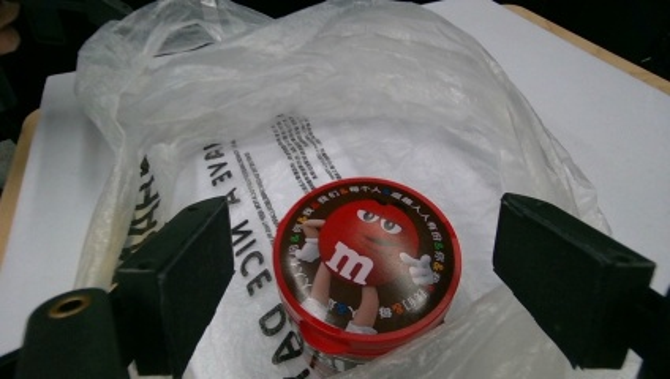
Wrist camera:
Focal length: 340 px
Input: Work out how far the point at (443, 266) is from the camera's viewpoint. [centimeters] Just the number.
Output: 11.1
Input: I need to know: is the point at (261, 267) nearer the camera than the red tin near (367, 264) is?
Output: no
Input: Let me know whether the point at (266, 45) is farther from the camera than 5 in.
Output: yes
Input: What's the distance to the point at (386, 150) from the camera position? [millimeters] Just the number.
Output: 249
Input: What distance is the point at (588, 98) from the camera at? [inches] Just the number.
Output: 11.4
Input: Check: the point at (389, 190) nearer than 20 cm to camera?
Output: yes
